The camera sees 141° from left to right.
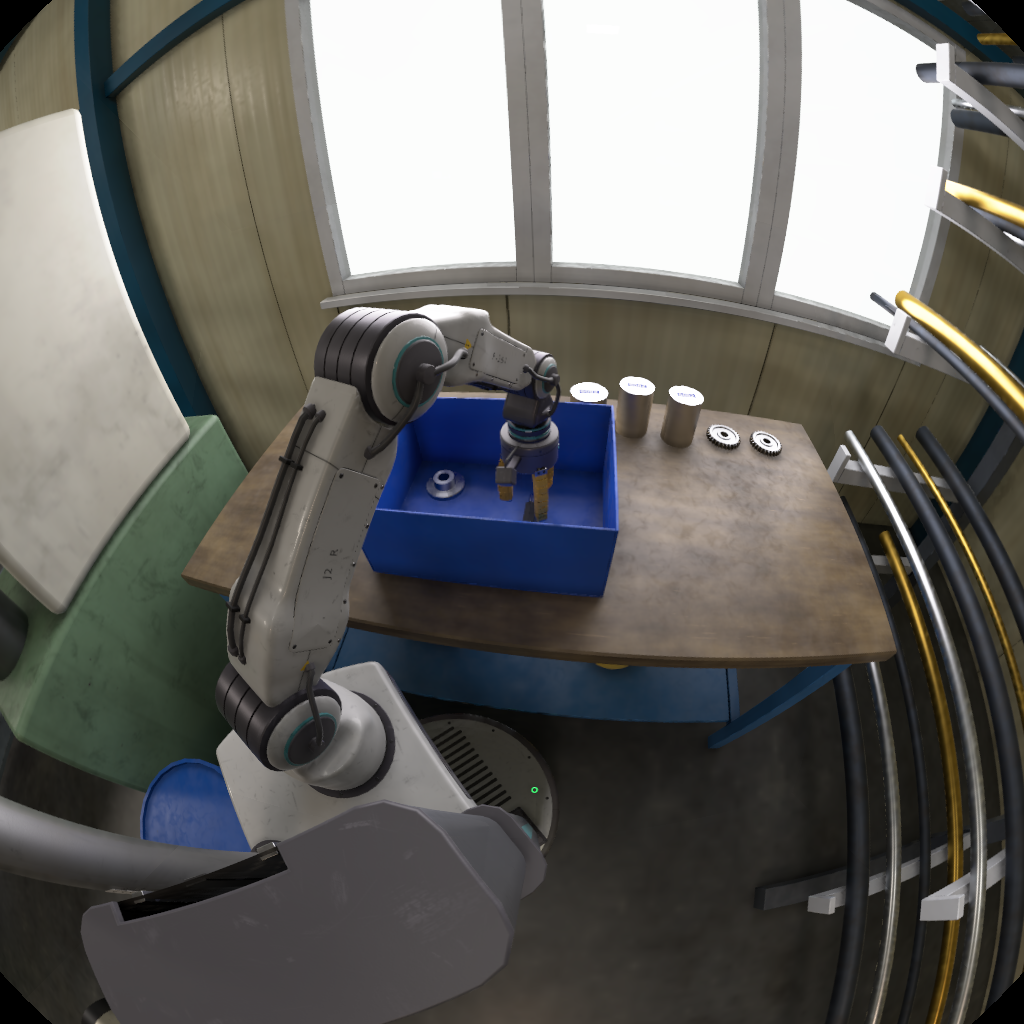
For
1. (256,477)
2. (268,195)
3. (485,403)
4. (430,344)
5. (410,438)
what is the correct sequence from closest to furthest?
(430,344) → (485,403) → (410,438) → (256,477) → (268,195)

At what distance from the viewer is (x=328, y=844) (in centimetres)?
11.2

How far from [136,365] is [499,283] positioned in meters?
1.144

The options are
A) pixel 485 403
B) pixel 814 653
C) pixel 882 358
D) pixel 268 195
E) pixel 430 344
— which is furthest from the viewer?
pixel 882 358

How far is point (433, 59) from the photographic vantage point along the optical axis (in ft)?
7.117

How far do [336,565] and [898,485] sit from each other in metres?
1.538

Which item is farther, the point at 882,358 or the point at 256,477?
the point at 882,358

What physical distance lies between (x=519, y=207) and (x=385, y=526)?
113.4 cm

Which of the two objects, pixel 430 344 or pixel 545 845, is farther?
pixel 545 845

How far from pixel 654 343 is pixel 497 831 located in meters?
1.518

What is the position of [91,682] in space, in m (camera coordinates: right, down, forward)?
(-0.939, 0.381, 0.524)

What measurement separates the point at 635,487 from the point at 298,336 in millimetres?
1579

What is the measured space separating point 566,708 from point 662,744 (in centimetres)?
41.5

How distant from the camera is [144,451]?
0.703 metres

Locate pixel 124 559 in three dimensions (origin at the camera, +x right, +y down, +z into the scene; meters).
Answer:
(-0.897, 0.110, 0.659)

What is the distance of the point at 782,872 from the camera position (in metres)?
0.804

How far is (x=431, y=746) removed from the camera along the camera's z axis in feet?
1.540

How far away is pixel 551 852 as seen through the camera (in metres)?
0.994

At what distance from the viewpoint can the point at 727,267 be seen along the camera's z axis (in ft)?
11.111

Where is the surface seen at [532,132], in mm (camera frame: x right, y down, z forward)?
(62, -1153, 887)

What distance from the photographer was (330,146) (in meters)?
2.881

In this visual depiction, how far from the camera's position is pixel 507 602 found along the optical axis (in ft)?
2.153
